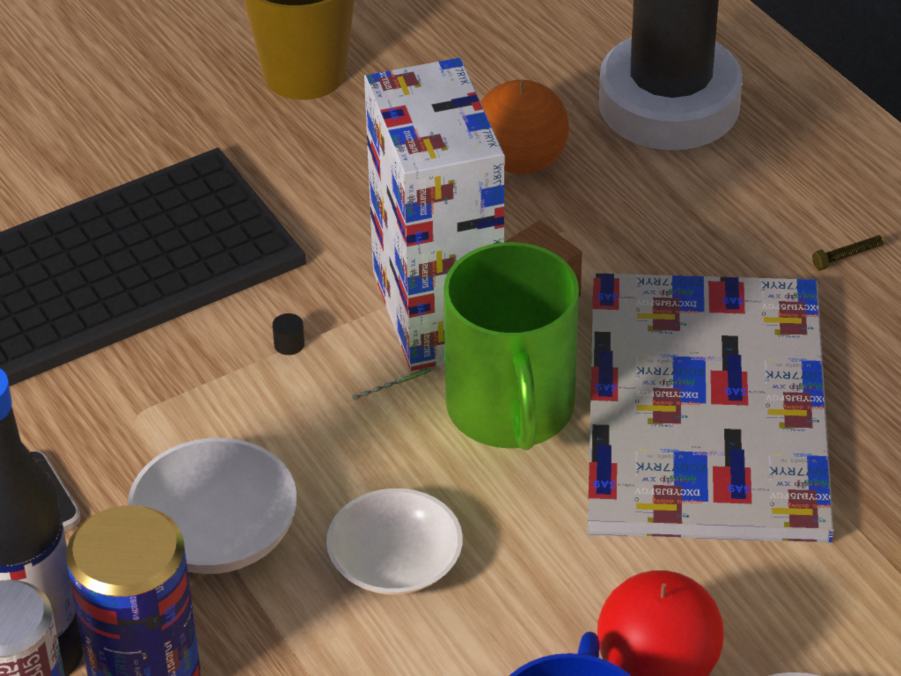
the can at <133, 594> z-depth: 1.43 metres
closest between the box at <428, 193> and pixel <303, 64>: The box at <428, 193>
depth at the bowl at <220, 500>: 1.62 metres
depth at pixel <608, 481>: 1.62 metres
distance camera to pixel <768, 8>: 3.12 metres
